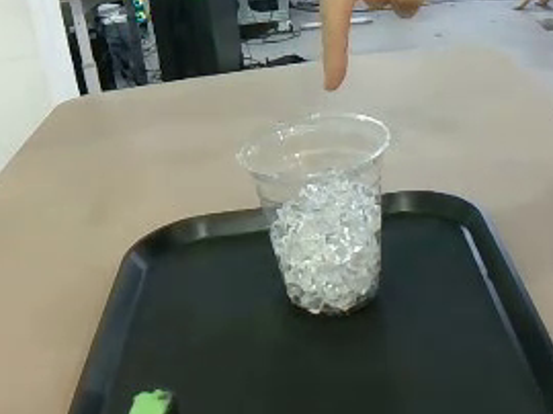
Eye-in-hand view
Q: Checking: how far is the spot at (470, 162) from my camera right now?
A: about 61.2 centimetres
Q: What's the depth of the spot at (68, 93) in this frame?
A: about 214.8 centimetres
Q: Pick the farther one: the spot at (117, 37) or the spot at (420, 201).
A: the spot at (117, 37)
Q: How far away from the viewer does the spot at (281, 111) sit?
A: about 80.4 centimetres
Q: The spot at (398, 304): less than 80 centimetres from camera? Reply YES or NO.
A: YES
